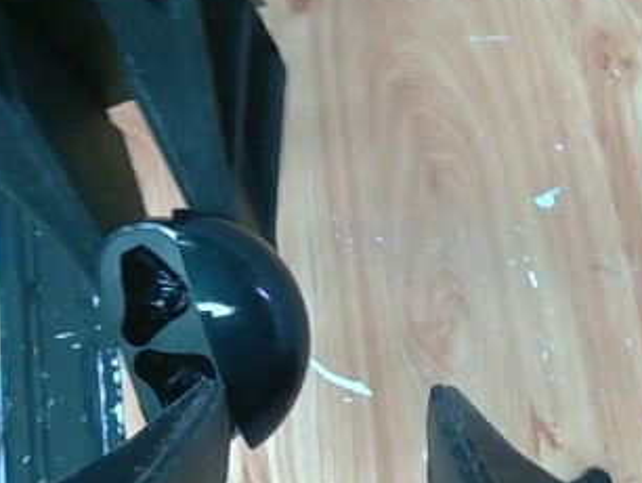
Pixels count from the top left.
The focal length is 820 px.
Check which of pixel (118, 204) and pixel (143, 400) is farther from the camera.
pixel (118, 204)
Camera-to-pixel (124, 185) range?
202 millimeters
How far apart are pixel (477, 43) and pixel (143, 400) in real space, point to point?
328 millimeters
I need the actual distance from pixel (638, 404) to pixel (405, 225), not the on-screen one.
142 millimeters
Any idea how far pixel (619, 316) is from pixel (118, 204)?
278 millimeters
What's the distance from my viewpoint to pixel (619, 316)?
387 millimeters
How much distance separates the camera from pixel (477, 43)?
437 millimeters
